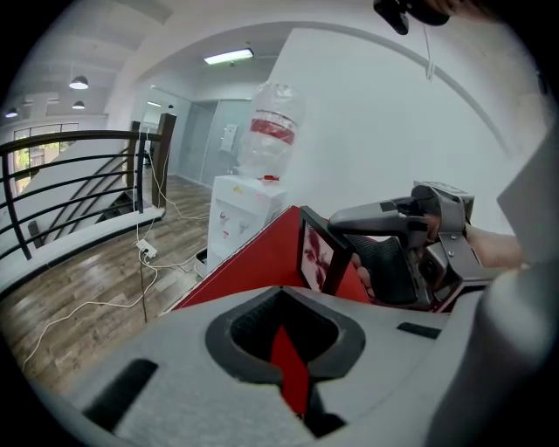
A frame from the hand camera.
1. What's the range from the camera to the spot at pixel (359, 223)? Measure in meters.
0.13
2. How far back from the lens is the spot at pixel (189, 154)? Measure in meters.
3.36
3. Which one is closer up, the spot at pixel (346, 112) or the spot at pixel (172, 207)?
spot at pixel (346, 112)
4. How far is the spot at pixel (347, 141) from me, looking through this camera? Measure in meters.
0.63
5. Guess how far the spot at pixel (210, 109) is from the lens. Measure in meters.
2.80
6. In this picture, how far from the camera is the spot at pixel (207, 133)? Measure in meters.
3.03
